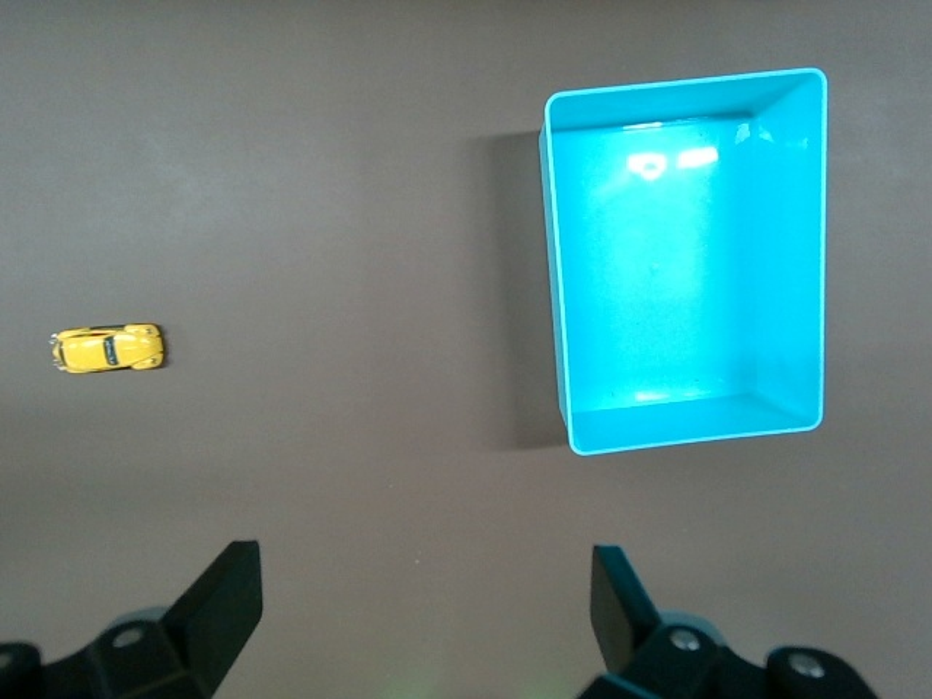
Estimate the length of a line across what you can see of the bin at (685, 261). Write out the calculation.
Actual span: about 32.1 cm
Edge pixels: (681, 82), (706, 441)
Span in the image = sqrt((706 - 681)^2 + (441 - 82)^2) = 360 px
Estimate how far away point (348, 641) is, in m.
0.663
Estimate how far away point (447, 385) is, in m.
0.614
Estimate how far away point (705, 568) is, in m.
0.660
